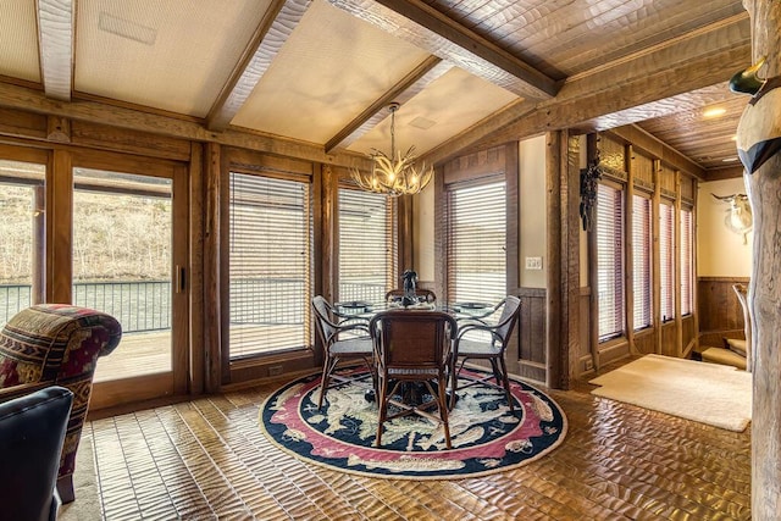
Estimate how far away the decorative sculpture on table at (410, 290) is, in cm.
356.6
